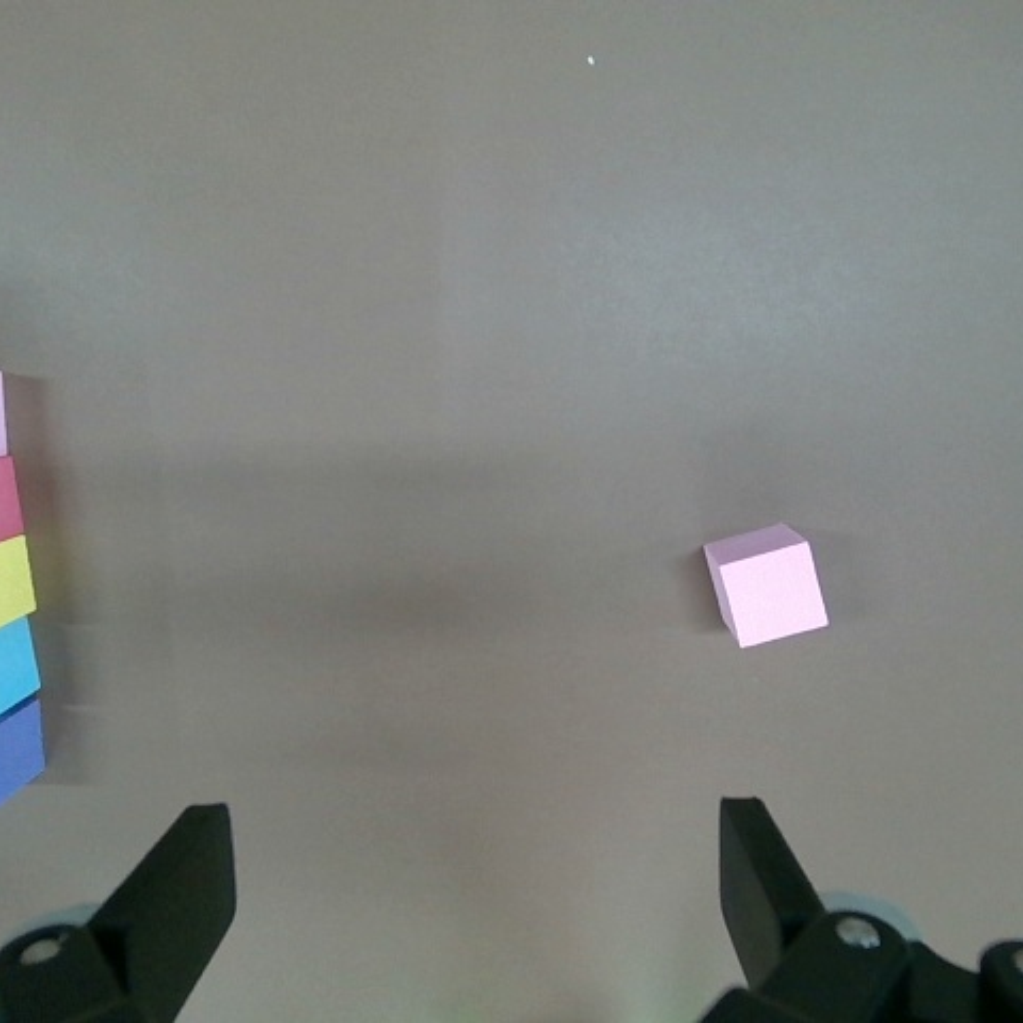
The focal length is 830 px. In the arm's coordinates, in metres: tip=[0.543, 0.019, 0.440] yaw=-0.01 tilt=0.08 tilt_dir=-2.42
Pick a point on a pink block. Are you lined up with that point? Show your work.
Pink block: at (766, 580)
Going straight down, the gripper lands at: (546, 494)
Gap right in the image ≈ 0.147 m
Gap up in the image ≈ -0.050 m
Image right, in the arm's axes = (cos(yaw), sin(yaw)) = (cos(-0.01), sin(-0.01)) = (1.000, -0.010)
Image up, in the arm's axes = (-sin(yaw), cos(yaw)) = (0.010, 1.000)
Move = gap right * image right + gap up * image up = 0.147 * (1.000, -0.010) + (-0.050) * (0.010, 1.000) = (0.146, -0.051) m
Goal = tip + move = (0.543, 0.019) + (0.146, -0.051) = (0.689, -0.032) m
Distance to move = sqrt(0.146^2 + (-0.051)^2) = 0.155 m
Lined up (within 0.02 m)? 0.155 >= 0.02, so no
